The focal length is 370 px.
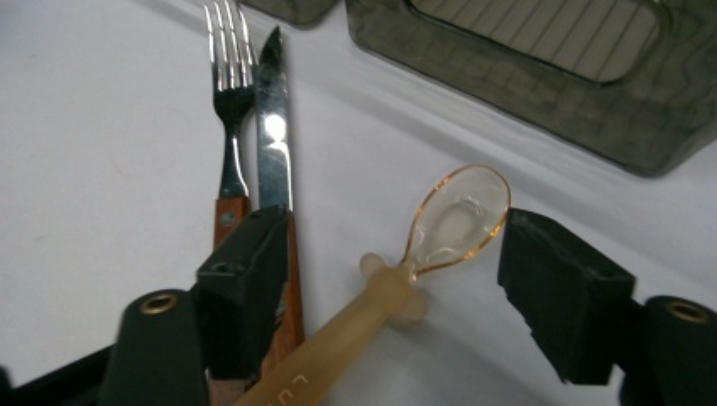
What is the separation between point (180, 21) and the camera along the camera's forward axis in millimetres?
207

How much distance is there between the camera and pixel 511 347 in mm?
117

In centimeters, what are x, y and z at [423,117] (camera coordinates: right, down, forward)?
(2.9, -3.7, 16.1)

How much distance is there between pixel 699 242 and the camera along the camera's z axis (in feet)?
0.409

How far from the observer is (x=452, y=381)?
4.53 inches

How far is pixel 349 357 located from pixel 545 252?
0.062 metres

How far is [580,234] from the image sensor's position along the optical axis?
0.429 feet

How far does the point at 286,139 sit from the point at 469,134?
0.078 m

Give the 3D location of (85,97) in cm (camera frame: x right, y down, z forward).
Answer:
(-14.1, -5.5, 18.8)

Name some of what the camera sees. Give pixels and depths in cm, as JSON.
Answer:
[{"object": "wood-handled fork", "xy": [230, 93], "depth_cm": 17.5}, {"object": "amber plastic spoon", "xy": [460, 217], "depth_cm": 13.8}]

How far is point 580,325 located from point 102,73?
0.238 meters

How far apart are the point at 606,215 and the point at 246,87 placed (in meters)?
0.161

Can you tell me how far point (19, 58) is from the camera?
0.682ft

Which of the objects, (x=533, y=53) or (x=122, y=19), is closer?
(x=533, y=53)

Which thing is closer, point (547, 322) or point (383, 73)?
point (547, 322)

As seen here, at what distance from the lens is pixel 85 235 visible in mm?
152

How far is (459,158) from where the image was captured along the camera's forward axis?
0.150 metres

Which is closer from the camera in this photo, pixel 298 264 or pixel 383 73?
pixel 298 264
